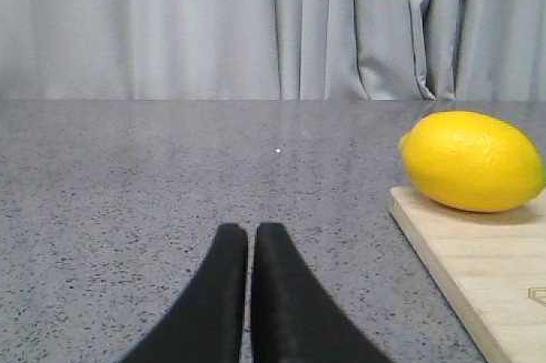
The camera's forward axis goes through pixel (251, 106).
(1) what's the x/y/z offset of the lemon from the fingertips in cm? camera axes: x right, y down, z forward
Solution: (13.4, 0.1, 22.2)
